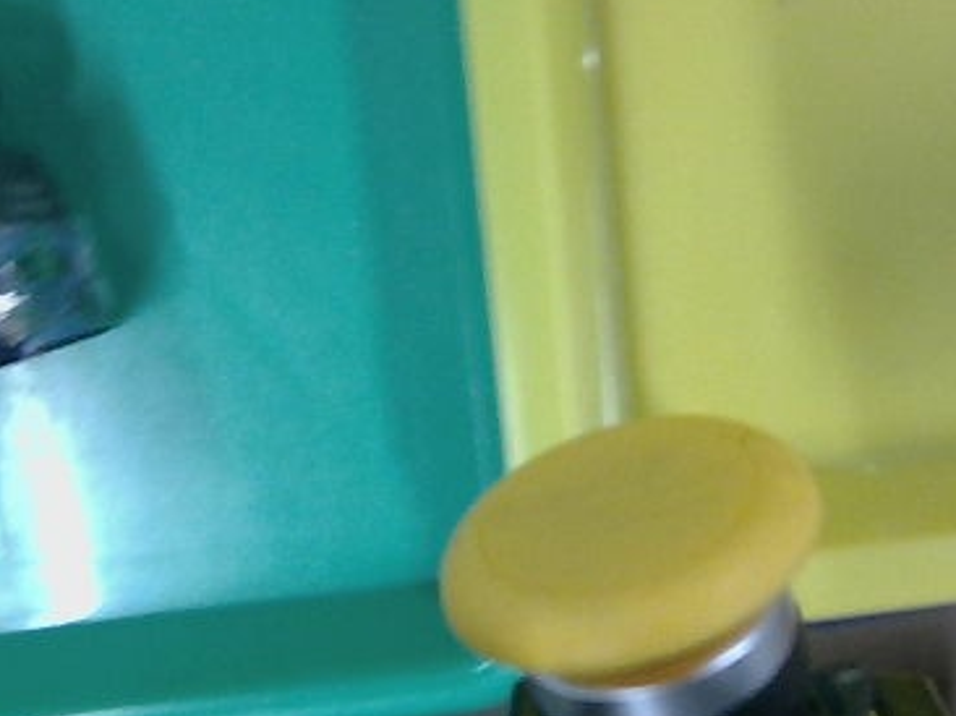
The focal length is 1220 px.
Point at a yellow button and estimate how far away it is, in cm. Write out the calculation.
Position in the image: (638, 542)
Edges: (453, 622), (812, 478)
Size in the image = √((812 − 453)² + (622 − 478)²) = 387 px
Physical size ≈ 4.2 cm
Distance = focal length × physical size / size in the image = 1220 × 4.2 / 387 = 13.2 cm
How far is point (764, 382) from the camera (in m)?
0.270
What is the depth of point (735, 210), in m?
0.265
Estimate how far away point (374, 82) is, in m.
0.263
